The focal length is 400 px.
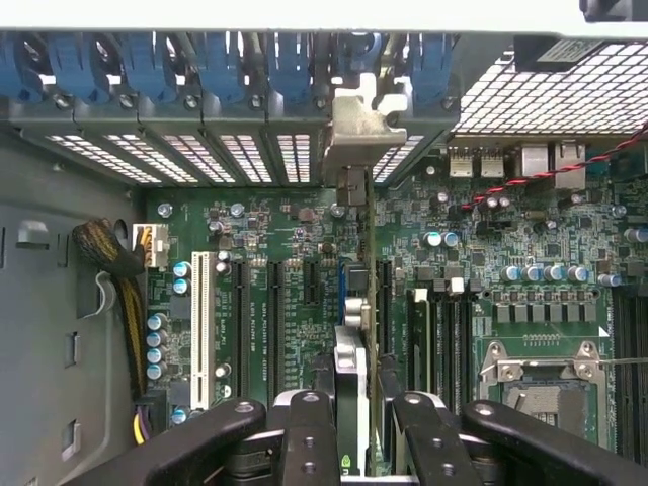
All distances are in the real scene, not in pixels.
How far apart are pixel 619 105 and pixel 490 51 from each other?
0.088 m

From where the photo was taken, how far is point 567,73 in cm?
13.9

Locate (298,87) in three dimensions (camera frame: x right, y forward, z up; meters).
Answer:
(-0.007, 0.118, 0.048)

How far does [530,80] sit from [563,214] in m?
0.126

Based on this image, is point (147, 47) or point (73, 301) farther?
point (73, 301)

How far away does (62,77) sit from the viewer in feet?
0.370

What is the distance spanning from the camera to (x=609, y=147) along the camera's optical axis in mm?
221

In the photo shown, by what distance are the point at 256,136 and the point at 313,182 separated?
0.278ft

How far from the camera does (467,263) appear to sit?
0.776ft

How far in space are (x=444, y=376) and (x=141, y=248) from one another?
0.589 ft

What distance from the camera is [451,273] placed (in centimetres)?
23.0

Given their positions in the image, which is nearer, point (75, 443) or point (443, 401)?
point (75, 443)

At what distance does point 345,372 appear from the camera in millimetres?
136

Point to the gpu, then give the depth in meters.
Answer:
[349,380], 0.136 meters

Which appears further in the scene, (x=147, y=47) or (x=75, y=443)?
(x=75, y=443)

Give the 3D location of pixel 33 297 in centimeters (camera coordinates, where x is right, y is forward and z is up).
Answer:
(-10.9, 14.8, -1.9)

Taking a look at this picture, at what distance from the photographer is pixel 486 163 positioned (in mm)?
224

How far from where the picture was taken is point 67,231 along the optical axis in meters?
0.167
